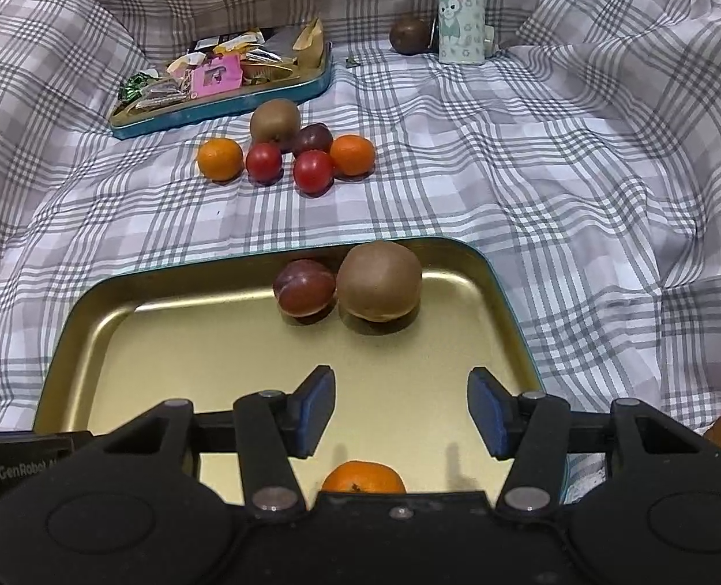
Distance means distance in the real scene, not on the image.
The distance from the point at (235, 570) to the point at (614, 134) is 471 mm.
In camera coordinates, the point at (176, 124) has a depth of 474 mm.
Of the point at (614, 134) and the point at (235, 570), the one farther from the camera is the point at (614, 134).
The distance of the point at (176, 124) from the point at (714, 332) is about 604 mm.
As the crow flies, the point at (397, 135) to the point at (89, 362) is 330 mm.
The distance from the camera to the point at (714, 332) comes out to 254 mm.
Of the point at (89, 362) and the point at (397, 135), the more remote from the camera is the point at (397, 135).
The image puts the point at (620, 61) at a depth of 319 mm.
